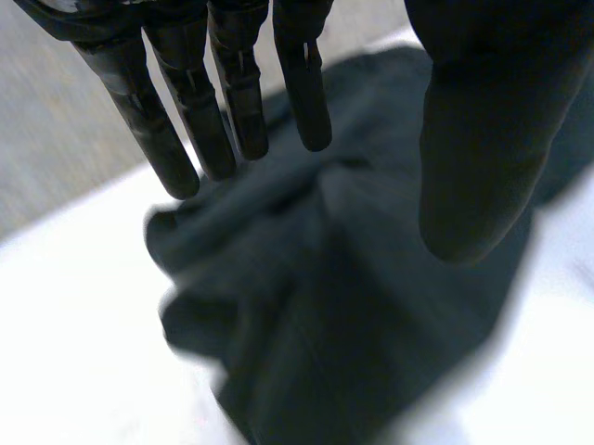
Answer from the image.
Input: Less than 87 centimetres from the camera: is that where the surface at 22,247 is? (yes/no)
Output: Yes.
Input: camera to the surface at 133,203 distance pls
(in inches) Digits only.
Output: 22.6
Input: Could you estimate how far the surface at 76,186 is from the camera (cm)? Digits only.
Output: 67.1
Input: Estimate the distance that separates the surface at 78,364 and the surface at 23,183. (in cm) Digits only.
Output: 46.1
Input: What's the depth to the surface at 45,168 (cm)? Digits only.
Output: 63.8
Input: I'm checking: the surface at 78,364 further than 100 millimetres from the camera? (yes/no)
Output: Yes.
